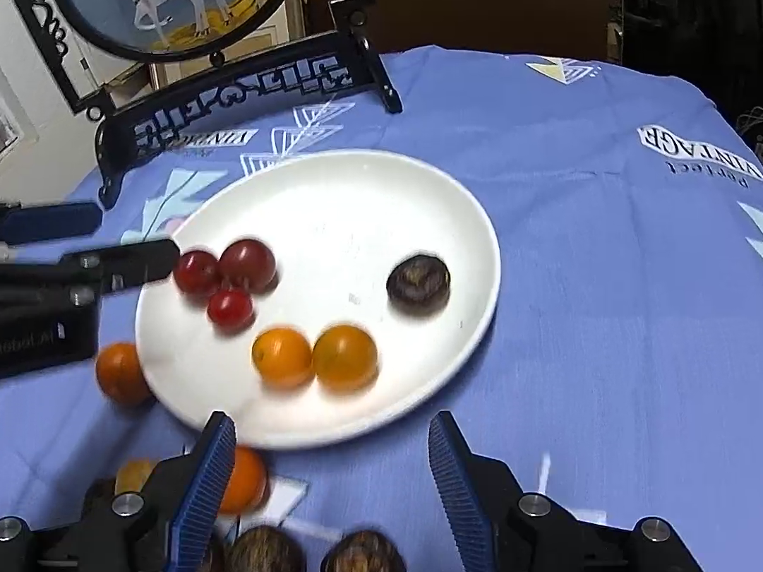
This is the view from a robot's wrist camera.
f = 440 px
If the image were wrongly displayed as its mirror image, which way would one look from the orange fruit @ (344,354) to find the small orange @ (121,379), left or right?
A: right
B: left

A: right

Would it be wrong to say the small orange @ (121,379) is in the right half of the picture?
A: yes
B: no

A: yes

